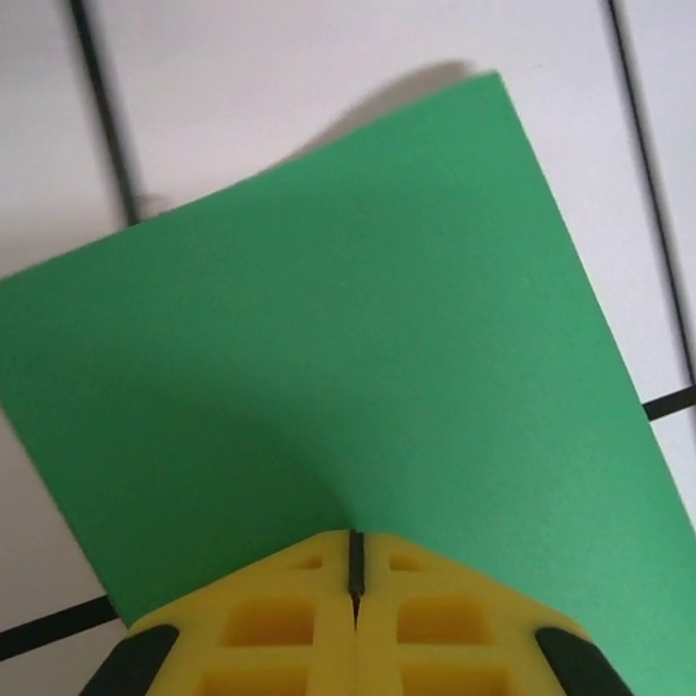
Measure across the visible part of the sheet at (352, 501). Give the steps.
Actual size ≈ 9.6 cm
Opposite edges: (117, 602), (631, 382)
Size in pixels = √((631 − 117)² + (602 − 382)²) = 559 px
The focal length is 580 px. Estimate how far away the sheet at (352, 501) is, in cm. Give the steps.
Distance from the camera = focal length × actual size ÷ size in pixels = 580 × 9.6 ÷ 559 = 10.0 cm
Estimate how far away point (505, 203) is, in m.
0.104
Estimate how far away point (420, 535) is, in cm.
9.8
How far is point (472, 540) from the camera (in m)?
0.101
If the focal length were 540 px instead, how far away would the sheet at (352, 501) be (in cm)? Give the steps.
Distance from the camera = focal length × actual size ÷ size in pixels = 540 × 9.6 ÷ 559 = 9.3 cm
